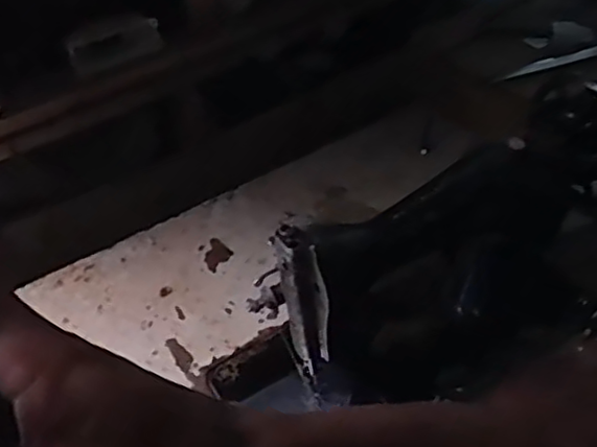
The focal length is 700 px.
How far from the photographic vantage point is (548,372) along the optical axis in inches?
25.61

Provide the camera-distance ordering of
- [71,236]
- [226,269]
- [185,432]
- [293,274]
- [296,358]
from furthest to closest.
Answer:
[71,236] → [226,269] → [296,358] → [293,274] → [185,432]

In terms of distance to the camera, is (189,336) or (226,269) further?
(226,269)

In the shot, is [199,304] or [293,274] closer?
[293,274]

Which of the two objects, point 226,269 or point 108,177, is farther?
point 108,177

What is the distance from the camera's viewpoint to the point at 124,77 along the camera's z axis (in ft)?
3.017

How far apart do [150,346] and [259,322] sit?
11.8cm

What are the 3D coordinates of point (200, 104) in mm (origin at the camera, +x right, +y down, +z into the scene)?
(-139, -168, 988)

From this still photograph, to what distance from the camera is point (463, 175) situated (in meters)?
0.610

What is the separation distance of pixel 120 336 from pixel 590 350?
1.555 feet

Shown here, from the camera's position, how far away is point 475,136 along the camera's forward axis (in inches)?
35.39

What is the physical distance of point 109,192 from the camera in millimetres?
961

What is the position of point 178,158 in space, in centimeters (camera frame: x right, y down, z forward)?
(-17.3, -9.4, 100.4)

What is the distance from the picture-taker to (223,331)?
735mm

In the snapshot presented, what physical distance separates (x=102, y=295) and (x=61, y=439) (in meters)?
0.607

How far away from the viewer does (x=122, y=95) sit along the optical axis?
93.2 centimetres

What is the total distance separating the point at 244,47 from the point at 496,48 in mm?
341

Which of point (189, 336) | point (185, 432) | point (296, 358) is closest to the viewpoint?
point (185, 432)

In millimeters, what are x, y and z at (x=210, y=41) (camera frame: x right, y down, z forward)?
(-120, -248, 951)

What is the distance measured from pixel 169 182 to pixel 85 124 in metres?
0.149

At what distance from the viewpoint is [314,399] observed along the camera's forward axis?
66.5 cm

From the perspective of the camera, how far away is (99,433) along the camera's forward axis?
217 millimetres

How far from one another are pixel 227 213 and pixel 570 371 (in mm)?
439
